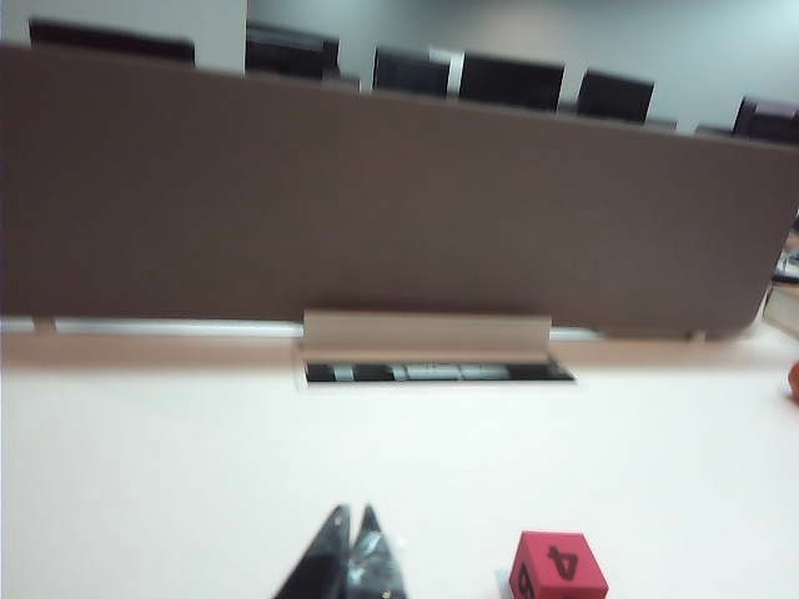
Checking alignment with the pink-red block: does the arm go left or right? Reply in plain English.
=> From the hand's current position, the pink-red block is to the right.
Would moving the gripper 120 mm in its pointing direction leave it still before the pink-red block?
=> yes
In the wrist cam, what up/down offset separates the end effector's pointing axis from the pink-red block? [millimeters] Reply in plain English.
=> For the arm to point straight at the pink-red block, its up/down shift in the gripper's own frame is 282 mm down.
